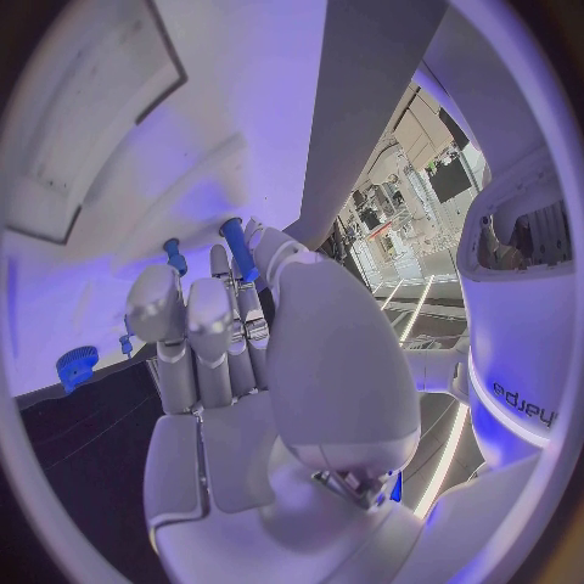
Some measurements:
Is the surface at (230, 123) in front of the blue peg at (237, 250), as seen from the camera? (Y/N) Y
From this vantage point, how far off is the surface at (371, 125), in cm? 12.8 centimetres
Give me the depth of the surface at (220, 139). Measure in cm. 6.4 centimetres
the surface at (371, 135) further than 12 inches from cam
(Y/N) N
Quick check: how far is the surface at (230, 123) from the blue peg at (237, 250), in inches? 2.9 inches
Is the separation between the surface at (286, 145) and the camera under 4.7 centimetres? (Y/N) N
